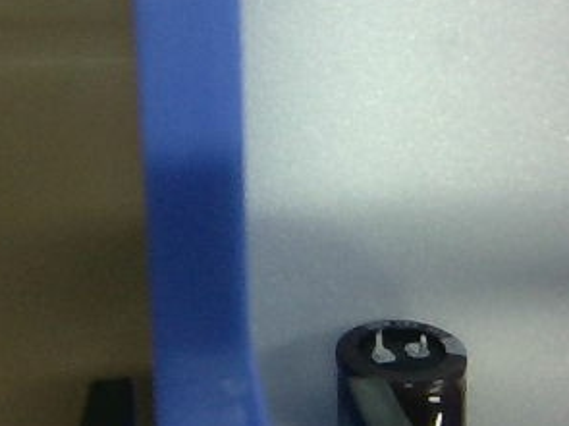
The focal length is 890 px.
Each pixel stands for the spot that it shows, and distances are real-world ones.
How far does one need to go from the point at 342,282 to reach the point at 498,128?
55 mm

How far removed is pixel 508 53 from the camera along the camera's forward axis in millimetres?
223

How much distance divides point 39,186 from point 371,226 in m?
0.083

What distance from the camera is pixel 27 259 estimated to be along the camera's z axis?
21.7cm

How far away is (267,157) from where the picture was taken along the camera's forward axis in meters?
0.222

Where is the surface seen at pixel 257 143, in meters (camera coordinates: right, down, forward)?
(-0.006, -0.017, 0.216)

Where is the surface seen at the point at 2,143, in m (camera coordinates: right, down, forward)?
(-0.067, -0.016, 0.207)

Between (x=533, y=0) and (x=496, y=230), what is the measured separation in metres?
0.058

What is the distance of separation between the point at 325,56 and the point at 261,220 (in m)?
0.043

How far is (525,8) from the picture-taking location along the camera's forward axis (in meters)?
0.220

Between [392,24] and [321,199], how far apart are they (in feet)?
0.154

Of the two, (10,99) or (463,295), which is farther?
(463,295)

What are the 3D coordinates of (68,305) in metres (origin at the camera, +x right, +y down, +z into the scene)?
(-0.054, 0.023, 0.222)

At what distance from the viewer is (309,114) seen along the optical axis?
220mm

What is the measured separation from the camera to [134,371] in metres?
0.230

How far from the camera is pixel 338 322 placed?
23.5 cm

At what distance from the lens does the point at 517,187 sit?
0.769 feet

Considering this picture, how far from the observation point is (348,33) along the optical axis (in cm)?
21.4
